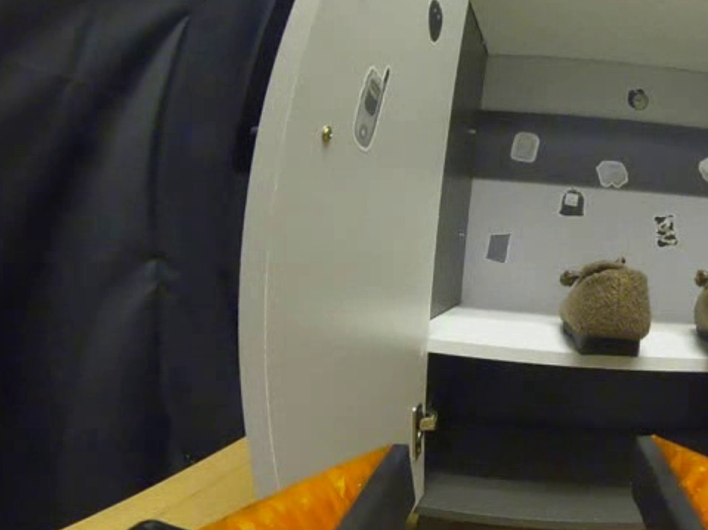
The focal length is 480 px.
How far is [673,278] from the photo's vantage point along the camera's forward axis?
0.58m

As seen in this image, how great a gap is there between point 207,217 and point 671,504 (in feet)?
4.01

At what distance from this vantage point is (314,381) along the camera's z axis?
0.895 ft

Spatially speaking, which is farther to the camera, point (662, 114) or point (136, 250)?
point (136, 250)

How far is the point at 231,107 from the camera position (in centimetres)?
118.5

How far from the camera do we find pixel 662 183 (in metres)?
0.58

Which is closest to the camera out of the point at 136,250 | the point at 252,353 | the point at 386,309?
the point at 252,353

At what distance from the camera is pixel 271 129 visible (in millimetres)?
220

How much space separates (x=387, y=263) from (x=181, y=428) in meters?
1.11

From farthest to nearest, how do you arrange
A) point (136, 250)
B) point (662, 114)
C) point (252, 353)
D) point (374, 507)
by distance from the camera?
point (136, 250), point (662, 114), point (252, 353), point (374, 507)

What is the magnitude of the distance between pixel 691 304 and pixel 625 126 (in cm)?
33.2

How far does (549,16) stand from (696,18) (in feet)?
0.66

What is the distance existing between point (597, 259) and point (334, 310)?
500 mm

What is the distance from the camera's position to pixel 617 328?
13.40 inches

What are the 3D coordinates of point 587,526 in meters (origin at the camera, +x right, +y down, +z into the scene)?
(0.232, 0.352, 0.422)

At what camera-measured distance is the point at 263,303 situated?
8.90 inches

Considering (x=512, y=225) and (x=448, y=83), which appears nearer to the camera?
(x=448, y=83)

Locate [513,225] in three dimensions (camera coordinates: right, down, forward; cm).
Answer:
(23.6, -6.7, 67.2)

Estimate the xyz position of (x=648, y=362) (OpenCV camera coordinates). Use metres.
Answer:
(0.258, 0.108, 0.361)

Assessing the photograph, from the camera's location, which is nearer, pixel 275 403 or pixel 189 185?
pixel 275 403

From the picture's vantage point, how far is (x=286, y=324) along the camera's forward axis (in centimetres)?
24.3

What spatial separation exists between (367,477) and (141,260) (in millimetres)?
1124

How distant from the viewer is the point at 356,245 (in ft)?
1.00
